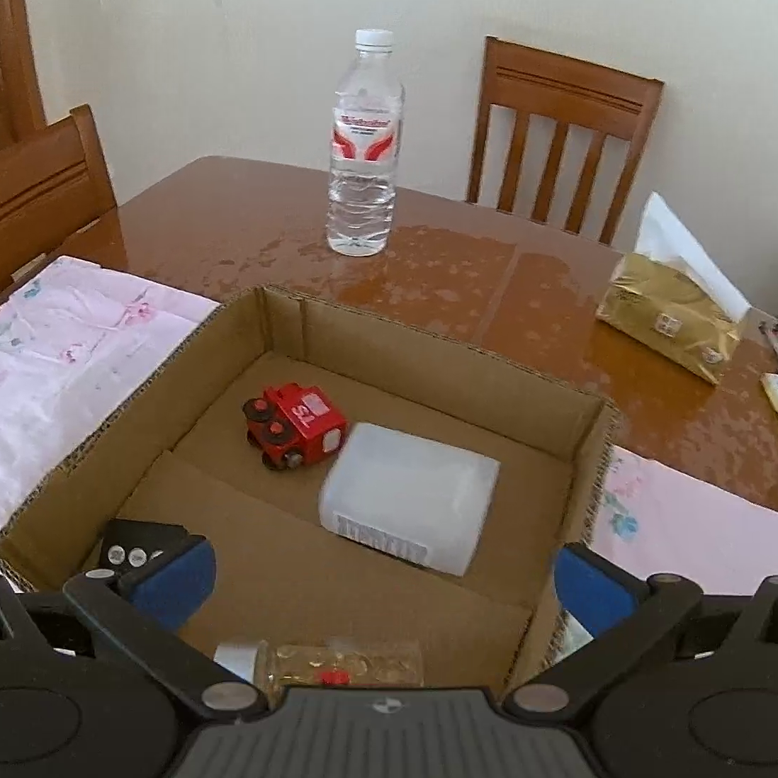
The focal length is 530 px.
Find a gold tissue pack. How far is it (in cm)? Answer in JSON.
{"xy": [674, 319], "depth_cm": 40.4}
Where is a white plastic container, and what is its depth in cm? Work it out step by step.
Pixel: (412, 503)
Opposite edges: (329, 469), (484, 521)
Apparent span = sqrt((484 - 329)^2 + (521 - 469)^2) = 163 px
Physical span: about 8.4 cm
Depth = focal length * physical span / apparent span = 530 * 8.4 / 163 = 27.3 cm
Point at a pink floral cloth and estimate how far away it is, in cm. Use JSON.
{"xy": [15, 375], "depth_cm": 37.2}
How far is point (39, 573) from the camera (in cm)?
23.1
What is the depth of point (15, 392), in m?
0.359
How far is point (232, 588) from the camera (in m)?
0.265
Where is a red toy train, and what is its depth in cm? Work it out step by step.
Pixel: (295, 429)
Opposite edges: (246, 436), (341, 414)
Apparent span = sqrt((341 - 246)^2 + (436 - 414)^2) = 98 px
Physical span: about 6.1 cm
Depth = focal length * physical span / apparent span = 530 * 6.1 / 98 = 33.0 cm
